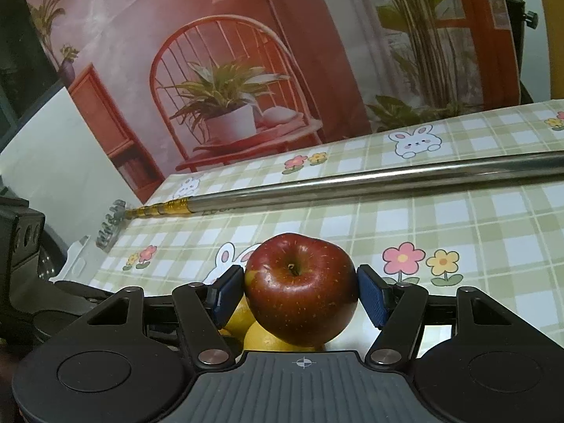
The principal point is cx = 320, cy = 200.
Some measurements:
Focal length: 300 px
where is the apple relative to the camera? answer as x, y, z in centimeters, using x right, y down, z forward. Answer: [-0.1, 3.4, 12.5]
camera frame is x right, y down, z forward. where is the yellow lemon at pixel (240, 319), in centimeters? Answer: [-5.3, 10.0, 23.4]
